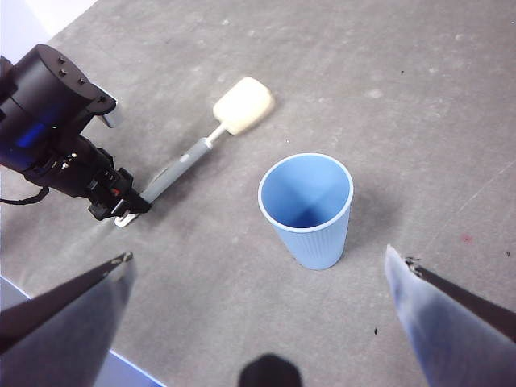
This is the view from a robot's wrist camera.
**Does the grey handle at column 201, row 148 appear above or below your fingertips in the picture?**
above

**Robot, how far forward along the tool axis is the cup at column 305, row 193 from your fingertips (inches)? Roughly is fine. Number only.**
9

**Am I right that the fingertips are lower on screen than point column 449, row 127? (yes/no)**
yes

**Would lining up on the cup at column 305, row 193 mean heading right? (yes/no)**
yes

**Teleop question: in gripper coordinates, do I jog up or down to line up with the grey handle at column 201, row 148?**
down

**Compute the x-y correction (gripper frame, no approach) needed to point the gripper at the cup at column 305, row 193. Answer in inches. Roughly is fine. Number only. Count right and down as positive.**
(2, 2)

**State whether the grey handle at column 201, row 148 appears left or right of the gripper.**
left

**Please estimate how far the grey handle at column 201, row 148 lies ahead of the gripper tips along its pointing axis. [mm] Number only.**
363

